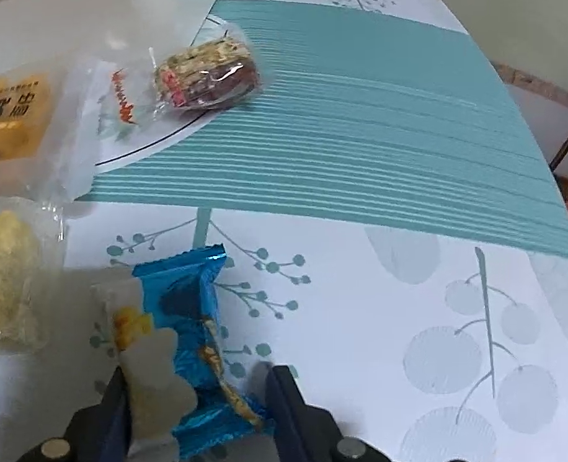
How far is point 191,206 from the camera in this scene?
16.0 centimetres

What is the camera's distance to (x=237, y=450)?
0.109 meters

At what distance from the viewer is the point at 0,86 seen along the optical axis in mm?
152

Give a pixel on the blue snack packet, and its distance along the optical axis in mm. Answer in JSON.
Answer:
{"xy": [182, 322], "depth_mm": 113}

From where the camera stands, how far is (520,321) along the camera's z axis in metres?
0.144

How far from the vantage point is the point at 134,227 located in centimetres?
15.3

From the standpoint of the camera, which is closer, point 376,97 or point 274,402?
point 274,402

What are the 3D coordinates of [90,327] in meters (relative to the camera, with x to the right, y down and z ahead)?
(-0.073, 0.036, 0.127)

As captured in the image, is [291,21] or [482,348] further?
[291,21]

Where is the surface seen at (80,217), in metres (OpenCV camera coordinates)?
(-0.091, -0.008, 0.154)

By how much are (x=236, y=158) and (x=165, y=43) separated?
0.088 meters

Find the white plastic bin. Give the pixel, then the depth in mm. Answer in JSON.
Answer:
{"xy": [52, 12], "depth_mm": 160}

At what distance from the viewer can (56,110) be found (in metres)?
0.146

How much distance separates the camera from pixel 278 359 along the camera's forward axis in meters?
0.128

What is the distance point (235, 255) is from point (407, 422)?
0.092m

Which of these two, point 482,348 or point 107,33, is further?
point 107,33

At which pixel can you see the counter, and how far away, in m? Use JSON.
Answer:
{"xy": [387, 160], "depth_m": 0.185}

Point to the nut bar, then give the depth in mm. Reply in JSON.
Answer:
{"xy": [207, 74], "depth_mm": 173}

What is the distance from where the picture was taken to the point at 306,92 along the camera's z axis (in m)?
0.210

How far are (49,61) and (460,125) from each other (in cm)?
25.9

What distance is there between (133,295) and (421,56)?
0.256 meters
